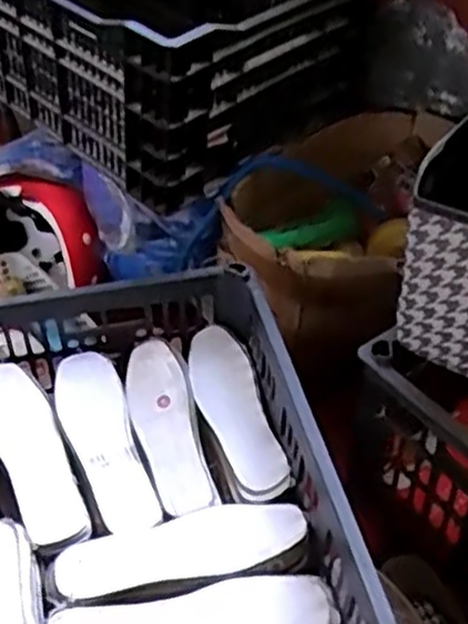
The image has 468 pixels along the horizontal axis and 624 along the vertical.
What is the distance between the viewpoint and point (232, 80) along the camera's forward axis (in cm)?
87.7

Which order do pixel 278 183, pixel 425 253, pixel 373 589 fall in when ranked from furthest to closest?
pixel 278 183 > pixel 425 253 > pixel 373 589

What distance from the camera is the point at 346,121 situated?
3.598 feet

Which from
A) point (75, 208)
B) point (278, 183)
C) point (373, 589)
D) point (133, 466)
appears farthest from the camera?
point (75, 208)

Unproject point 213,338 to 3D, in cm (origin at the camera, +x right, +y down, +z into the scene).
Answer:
(-2.4, 3.1, 90.1)

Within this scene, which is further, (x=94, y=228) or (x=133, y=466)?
(x=94, y=228)

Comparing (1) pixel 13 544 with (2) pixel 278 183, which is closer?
(1) pixel 13 544

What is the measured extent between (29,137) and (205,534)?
682 millimetres

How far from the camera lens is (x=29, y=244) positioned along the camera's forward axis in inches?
48.48

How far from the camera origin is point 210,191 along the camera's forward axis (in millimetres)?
962

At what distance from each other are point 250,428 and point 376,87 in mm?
595

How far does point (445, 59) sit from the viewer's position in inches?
41.83

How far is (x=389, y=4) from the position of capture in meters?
1.07

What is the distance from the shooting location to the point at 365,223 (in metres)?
1.11

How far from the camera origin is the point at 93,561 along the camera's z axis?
69.6 cm

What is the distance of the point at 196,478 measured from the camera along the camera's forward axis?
0.78 meters

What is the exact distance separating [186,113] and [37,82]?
25.6 cm

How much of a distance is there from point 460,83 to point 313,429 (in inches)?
23.64

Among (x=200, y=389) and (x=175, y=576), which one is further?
(x=200, y=389)

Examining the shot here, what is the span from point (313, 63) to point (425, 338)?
1.435 ft

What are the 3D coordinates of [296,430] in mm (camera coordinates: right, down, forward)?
(60, 114, 747)

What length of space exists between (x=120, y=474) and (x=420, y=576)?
35.8 centimetres

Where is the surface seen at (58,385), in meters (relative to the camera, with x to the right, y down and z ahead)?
(-0.191, 0.080, 0.831)
